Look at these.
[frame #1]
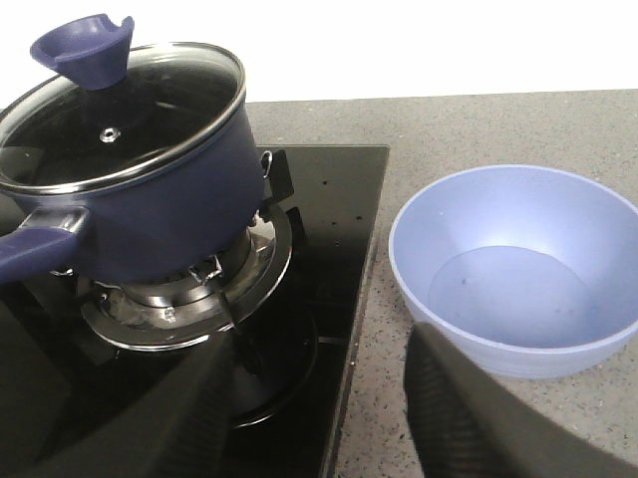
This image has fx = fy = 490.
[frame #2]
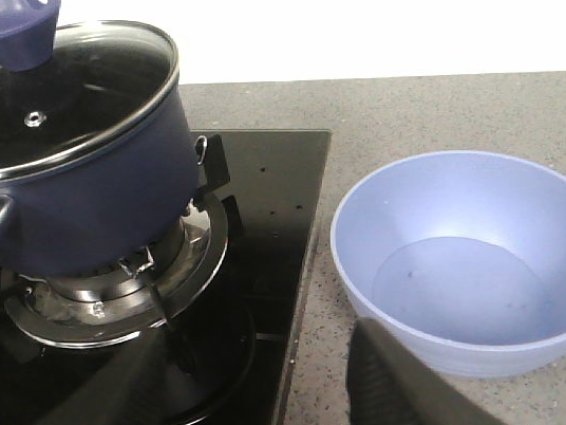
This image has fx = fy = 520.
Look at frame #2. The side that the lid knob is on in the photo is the left.
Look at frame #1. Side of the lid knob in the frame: left.
